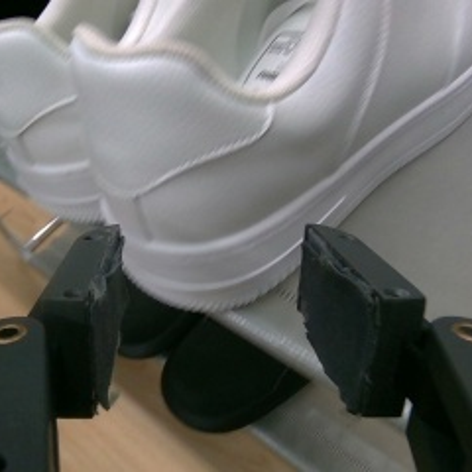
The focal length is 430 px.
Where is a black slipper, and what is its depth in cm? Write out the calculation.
Location: (227, 382)
Opposite edges: (172, 354), (266, 414)
Apparent size = √((266 - 172)² + (414 - 354)²) = 112 px
True size ≈ 8.4 cm
Distance from the camera = focal length × true size / apparent size = 430 × 8.4 / 112 = 32.2 cm
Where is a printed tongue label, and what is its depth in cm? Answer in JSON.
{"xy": [276, 52], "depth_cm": 19.3}
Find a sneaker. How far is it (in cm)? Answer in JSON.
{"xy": [272, 101], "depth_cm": 13.4}
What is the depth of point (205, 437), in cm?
33.3
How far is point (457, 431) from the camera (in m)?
0.057
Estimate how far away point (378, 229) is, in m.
0.186
